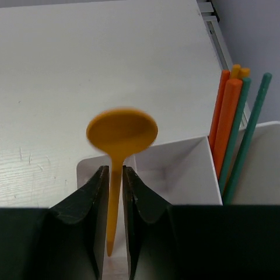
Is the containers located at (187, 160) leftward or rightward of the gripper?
Right
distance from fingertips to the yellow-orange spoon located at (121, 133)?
2.7 centimeters
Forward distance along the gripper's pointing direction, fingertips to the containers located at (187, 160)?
3.4 centimeters
